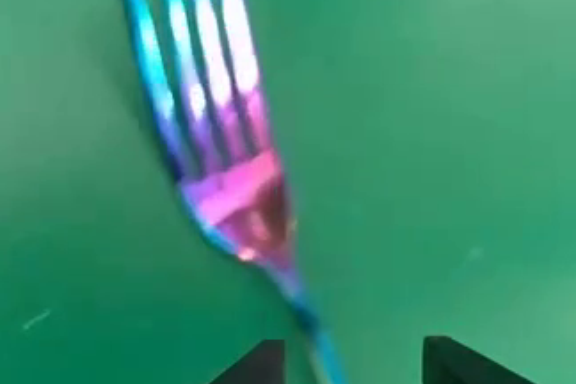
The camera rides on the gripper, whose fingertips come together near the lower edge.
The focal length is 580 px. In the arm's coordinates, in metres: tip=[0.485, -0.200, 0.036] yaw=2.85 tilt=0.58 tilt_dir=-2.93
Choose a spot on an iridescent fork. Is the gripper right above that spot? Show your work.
Iridescent fork: pixel (260, 208)
Spot straight below the gripper: (263, 333)
Offset right in the image ≈ -0.001 m
Offset up in the image ≈ 0.031 m
Image right, in the arm's axes = (cos(yaw), sin(yaw)) = (cos(2.85), sin(2.85)) = (-0.958, 0.287)
Image up, in the arm's axes = (-sin(yaw), cos(yaw)) = (-0.287, -0.958)
Move = offset right × image right + offset up × image up = -0.001 × (-0.958, 0.287) + 0.031 × (-0.287, -0.958) = (-0.008, -0.030) m
New position = tip + move = (0.485, -0.200) + (-0.008, -0.030) = (0.477, -0.230) m
Distance to move = √((-0.008)² + (-0.030)²) = 0.031 m
Lined up (within 0.02 m)? 0.031 ≥ 0.02, so no
